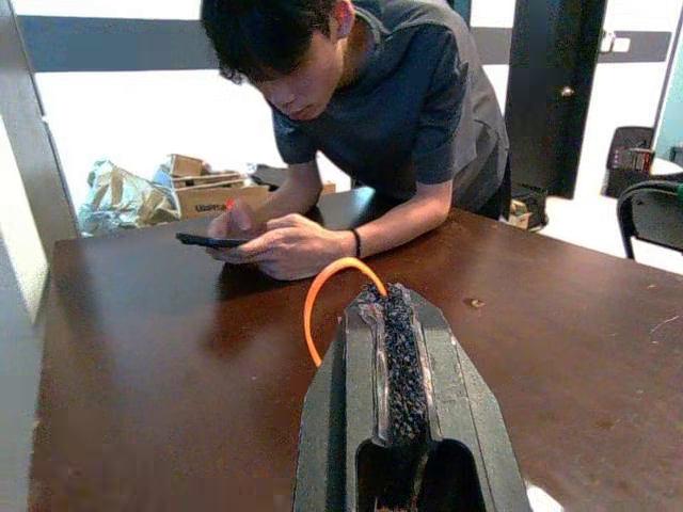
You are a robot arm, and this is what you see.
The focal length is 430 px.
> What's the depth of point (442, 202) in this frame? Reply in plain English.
Point (442, 202) lies at roughly 68.9 centimetres from the camera.
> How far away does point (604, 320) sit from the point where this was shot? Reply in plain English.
Relative to the camera, point (604, 320) sits at a depth of 40.1 centimetres.
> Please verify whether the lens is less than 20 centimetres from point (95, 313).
no
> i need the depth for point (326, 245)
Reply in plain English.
Point (326, 245) appears at a camera distance of 54.7 centimetres.
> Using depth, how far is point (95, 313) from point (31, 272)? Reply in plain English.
The distance separating point (95, 313) and point (31, 272) is roughly 18.8 centimetres.
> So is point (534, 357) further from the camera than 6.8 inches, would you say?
yes
